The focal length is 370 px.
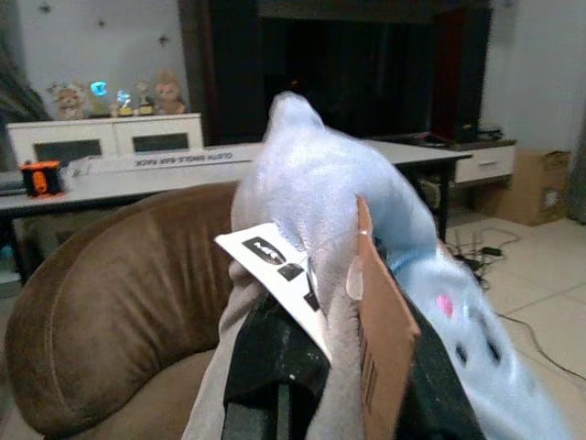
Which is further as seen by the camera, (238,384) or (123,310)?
(123,310)

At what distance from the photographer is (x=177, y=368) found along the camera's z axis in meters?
0.821

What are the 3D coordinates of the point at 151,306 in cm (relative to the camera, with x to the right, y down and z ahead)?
(-30.3, 18.1, 77.8)

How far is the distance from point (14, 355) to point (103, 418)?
19.6 cm

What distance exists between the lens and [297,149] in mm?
117

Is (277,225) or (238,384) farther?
(277,225)

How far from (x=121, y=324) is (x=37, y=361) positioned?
0.150 meters

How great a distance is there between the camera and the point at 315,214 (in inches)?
3.77

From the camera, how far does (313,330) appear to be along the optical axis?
7.0 cm

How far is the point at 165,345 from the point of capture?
0.800 meters

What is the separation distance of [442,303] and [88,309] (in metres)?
0.715

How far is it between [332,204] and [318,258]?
0.017 meters

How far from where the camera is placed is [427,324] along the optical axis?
0.231 ft

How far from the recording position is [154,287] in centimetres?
79.0

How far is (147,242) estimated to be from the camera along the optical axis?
81.5 cm

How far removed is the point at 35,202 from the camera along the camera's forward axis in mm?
904

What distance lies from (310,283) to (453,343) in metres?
0.053

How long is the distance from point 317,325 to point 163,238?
82.3 centimetres

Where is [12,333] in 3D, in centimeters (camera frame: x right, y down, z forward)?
(-45.9, 18.2, 60.0)

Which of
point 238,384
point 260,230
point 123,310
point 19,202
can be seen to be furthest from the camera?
point 19,202

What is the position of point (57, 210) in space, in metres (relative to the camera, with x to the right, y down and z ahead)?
(-0.582, -0.025, 0.901)

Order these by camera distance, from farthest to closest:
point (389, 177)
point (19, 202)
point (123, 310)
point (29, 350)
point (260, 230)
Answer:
point (19, 202)
point (123, 310)
point (29, 350)
point (389, 177)
point (260, 230)

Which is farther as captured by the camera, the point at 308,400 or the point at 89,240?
the point at 89,240
